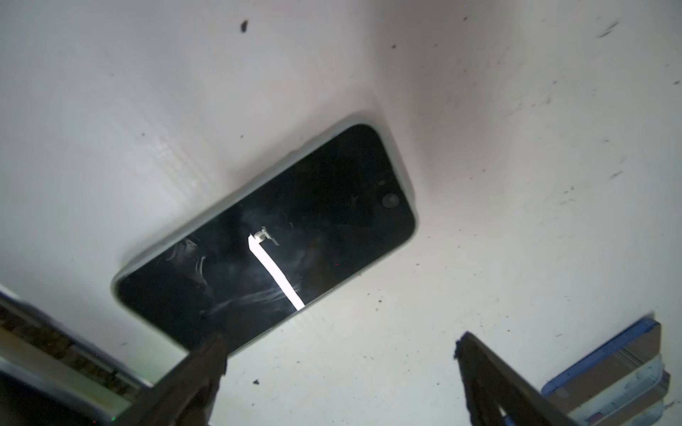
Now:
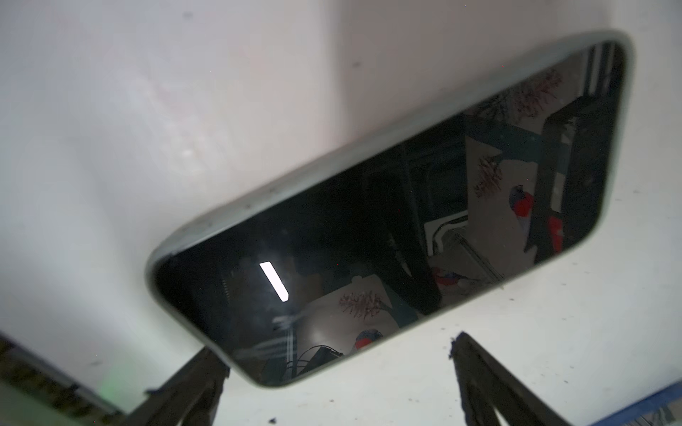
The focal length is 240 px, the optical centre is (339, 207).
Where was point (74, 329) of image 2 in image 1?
[109, 319]
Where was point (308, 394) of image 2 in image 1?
[278, 358]
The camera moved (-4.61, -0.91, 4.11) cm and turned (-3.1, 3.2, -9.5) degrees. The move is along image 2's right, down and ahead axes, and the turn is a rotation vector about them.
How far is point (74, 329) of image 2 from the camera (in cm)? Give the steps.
In image 1: (109, 319)
Lens distortion: small, but non-square pixels can throw off triangulation
Depth ≈ 7.3 cm
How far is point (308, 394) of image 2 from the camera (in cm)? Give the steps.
In image 1: (278, 358)
Lens distortion: small, but non-square pixels can throw off triangulation
Depth ≈ 11.2 cm
